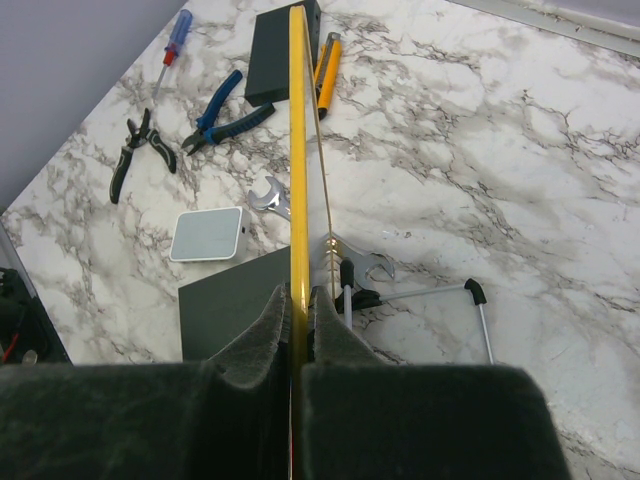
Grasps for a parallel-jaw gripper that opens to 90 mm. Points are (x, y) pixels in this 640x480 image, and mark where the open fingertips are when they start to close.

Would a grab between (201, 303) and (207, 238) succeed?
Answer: No

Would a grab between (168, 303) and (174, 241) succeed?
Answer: No

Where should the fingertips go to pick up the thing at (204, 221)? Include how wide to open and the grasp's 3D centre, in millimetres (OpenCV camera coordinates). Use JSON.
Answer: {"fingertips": [[217, 270], [246, 206]], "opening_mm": 90, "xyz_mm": [-116, -6, 503]}

